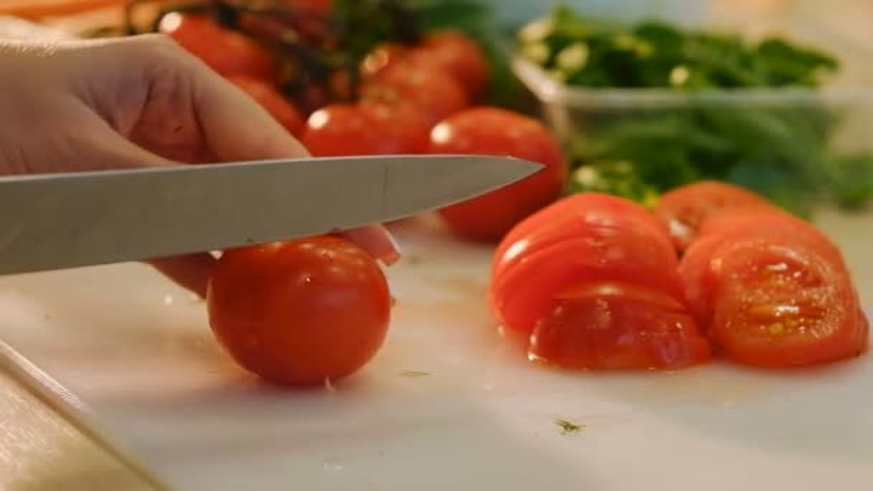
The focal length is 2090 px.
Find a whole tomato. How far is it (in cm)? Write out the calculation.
Position in the image: (299, 309)
Opposite edges: (207, 306), (389, 312)
Apparent size = √((389 − 207)² + (312 − 306)²) = 182 px
Physical size ≈ 5.0 cm
Distance from the camera = focal length × physical size / apparent size = 2090 × 5.0 / 182 = 57.4 cm
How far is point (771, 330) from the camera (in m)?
0.60
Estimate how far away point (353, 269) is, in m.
0.58
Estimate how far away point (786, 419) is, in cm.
56.8
